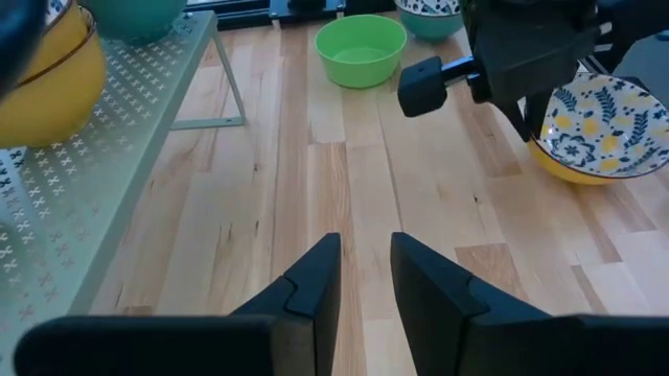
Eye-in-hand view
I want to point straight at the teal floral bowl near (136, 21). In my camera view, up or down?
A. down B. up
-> B
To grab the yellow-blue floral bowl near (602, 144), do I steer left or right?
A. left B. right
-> B
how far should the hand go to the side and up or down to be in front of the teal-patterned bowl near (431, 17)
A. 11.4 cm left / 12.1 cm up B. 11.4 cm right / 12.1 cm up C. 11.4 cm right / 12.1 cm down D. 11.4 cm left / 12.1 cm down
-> B
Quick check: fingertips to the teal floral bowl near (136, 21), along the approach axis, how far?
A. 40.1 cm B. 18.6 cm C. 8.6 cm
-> B
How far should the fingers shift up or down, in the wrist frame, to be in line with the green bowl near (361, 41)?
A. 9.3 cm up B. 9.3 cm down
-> A
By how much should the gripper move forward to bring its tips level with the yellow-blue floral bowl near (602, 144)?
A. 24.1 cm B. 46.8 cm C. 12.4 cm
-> A
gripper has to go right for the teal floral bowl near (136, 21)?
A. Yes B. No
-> B
